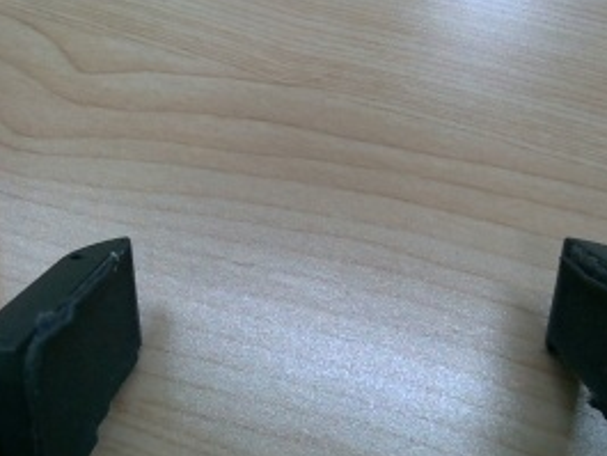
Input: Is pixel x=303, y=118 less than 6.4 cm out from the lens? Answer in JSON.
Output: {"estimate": false}
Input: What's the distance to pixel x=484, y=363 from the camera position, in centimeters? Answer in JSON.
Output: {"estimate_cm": 10.2}
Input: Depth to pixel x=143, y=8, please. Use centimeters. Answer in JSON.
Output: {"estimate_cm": 15.2}
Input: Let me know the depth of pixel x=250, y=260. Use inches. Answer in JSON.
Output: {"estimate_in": 4.4}
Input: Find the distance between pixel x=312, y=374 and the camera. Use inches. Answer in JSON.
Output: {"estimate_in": 4.0}
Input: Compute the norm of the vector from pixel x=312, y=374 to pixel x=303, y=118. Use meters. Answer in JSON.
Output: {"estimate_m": 0.066}
